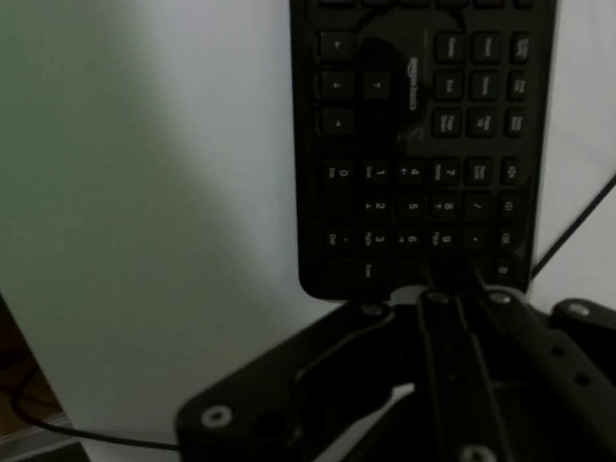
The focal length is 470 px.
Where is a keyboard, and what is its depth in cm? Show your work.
Pixel: (421, 71)
Edge pixels: (295, 149), (542, 149)
Apparent size = 542 - 295 = 247 px
Actual size ≈ 13.6 cm
Distance from the camera = focal length · actual size / apparent size = 470 · 13.6 / 247 = 25.9 cm
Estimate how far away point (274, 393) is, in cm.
9.1
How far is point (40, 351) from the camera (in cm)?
27.9
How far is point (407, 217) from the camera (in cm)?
26.4
